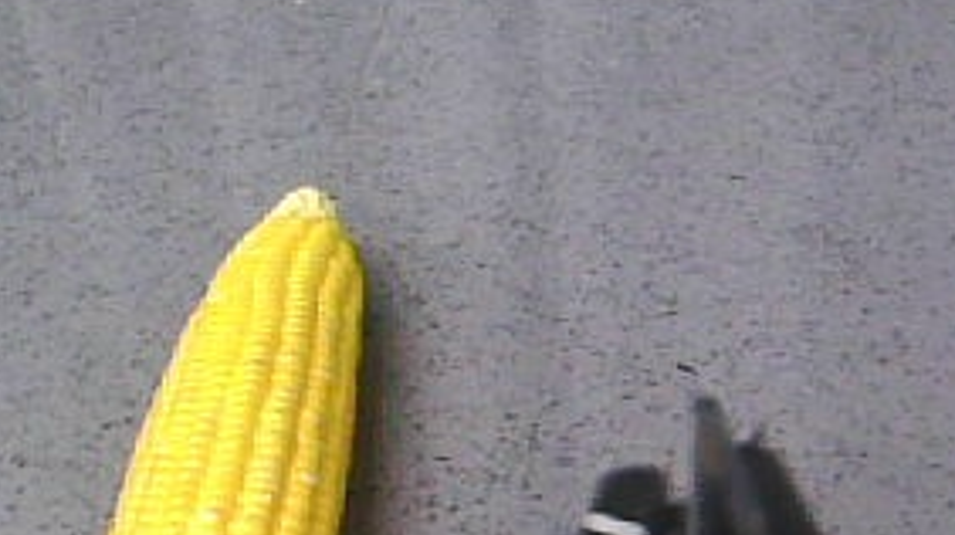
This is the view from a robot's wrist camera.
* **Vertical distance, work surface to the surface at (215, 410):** 4.5 centimetres.
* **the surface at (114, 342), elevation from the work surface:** 0.0 centimetres.
